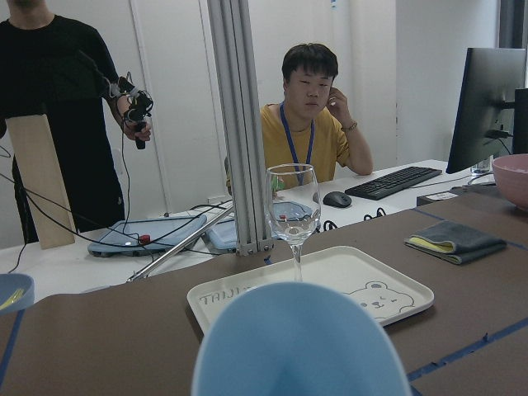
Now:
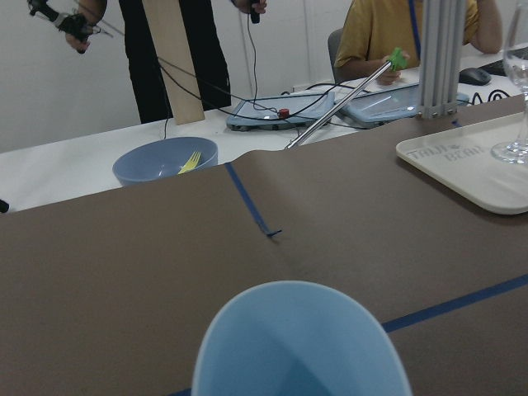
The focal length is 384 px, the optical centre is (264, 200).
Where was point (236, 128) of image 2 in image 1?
[97, 254]
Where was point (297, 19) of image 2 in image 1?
[209, 138]
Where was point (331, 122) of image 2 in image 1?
[190, 248]
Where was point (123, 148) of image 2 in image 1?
out of view
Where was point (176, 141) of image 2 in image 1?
[0, 278]
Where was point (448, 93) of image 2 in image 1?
[262, 232]
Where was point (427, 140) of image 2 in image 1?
[226, 282]
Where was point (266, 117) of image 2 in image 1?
[127, 243]
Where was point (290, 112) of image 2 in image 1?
[151, 238]
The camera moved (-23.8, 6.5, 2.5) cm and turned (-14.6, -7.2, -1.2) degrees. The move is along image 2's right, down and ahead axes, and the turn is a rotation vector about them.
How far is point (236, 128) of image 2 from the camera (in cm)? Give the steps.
Same point in image 1: (97, 254)
Lens distortion: small
Without the rotation = (97, 254) rotated by (14.6, 7.2, 1.2) degrees = (152, 152)
Shift in x = 152 - 236 = -84 px
Pixels from centre = 152 - 264 = -112 px
Depth = (focal length * move right - pixels from centre * move ahead) / shift = (384 * (-23.8) - (-112) * 2.5) / (-84) = (-9139.2 - (-280)) / (-84) = -8859.2 / (-84) = 105.5 cm
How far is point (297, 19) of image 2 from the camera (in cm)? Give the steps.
Same point in image 1: (209, 138)
Lens distortion: small
Without the rotation = (209, 138) rotated by (14.6, 7.2, 1.2) degrees = (258, 31)
Shift in x = 258 - 297 = -39 px
Pixels from centre = 258 - 264 = -6 px
Depth = (focal length * move right - pixels from centre * move ahead) / shift = (384 * (-23.8) - (-6) * 2.5) / (-39) = (-9139.2 - (-15)) / (-39) = -9124.2 / (-39) = 234.0 cm
